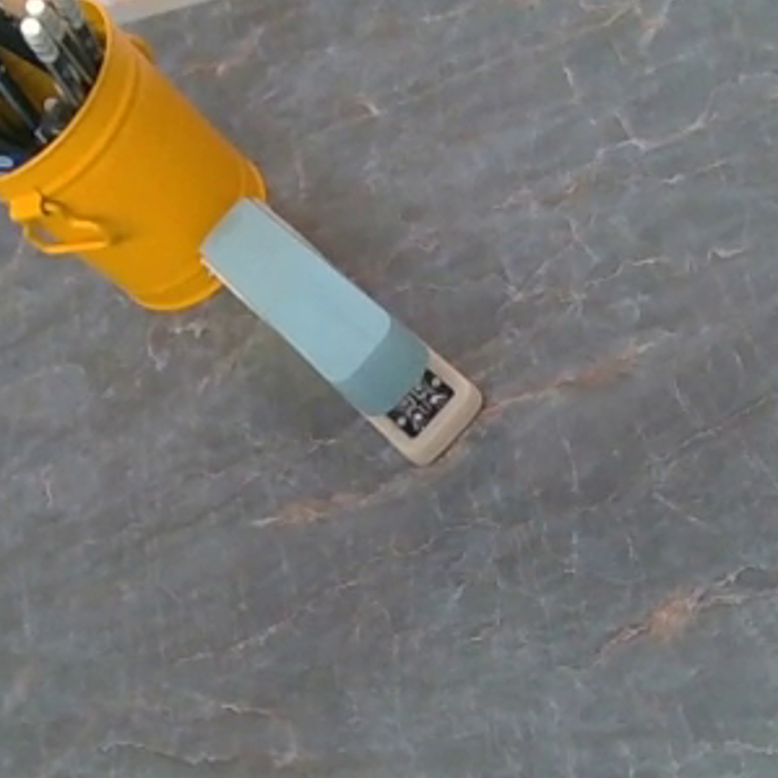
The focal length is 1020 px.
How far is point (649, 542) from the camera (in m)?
0.361
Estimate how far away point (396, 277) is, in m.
0.454
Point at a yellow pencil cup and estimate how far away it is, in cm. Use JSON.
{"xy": [126, 191], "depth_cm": 43.5}
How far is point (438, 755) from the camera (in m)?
0.369
